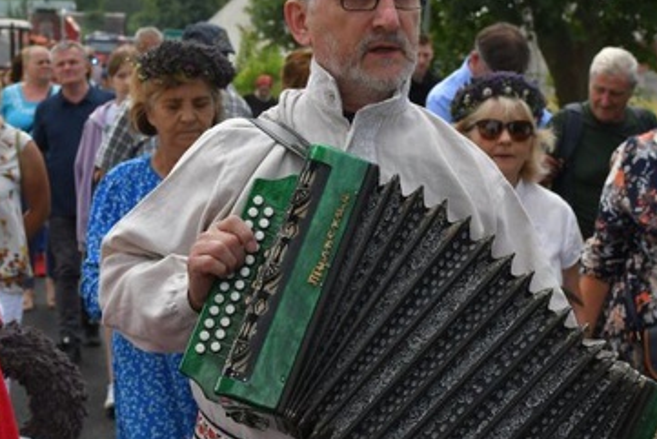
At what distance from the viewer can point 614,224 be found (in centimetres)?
501

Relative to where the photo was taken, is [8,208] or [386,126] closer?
[386,126]

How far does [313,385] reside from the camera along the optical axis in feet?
8.25

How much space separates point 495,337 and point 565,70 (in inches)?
942

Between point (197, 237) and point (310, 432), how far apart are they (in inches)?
20.1

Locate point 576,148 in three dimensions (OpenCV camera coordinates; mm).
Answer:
(1274, -366, 7075)

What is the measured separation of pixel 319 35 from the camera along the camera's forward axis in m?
2.95

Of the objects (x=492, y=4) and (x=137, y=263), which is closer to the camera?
(x=137, y=263)

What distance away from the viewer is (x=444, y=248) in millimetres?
2601

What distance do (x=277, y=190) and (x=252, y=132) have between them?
0.45 m

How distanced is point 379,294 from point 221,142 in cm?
64

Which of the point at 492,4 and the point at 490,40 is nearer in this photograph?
the point at 490,40

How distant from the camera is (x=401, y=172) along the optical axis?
2.95 m

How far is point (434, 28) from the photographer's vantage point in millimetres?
28471

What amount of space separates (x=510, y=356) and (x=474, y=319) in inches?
3.8

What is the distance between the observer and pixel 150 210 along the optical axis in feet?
9.90

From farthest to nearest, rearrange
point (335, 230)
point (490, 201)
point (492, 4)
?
point (492, 4) → point (490, 201) → point (335, 230)

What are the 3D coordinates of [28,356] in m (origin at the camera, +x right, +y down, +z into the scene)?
(-0.81, 0.37, 3.70)

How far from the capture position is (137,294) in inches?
113

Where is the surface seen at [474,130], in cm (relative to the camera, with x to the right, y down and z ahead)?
(53, -32, 498)

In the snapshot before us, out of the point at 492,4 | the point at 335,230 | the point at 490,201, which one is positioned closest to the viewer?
the point at 335,230

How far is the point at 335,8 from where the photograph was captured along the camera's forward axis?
2.90 meters

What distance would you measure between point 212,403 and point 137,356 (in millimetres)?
1738
